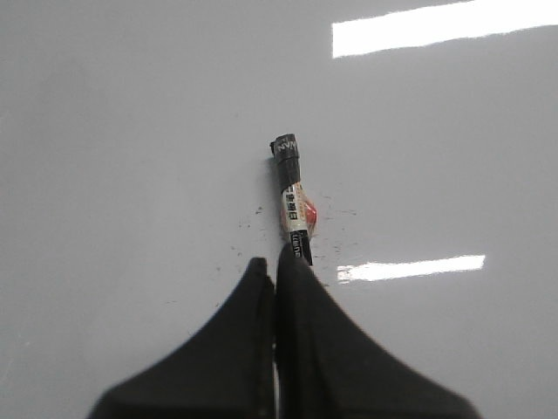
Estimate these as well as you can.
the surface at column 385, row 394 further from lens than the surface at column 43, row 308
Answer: No.
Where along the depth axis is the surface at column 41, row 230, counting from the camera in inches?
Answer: Approx. 14.6 in.
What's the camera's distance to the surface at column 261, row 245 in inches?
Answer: Approx. 14.0 in.
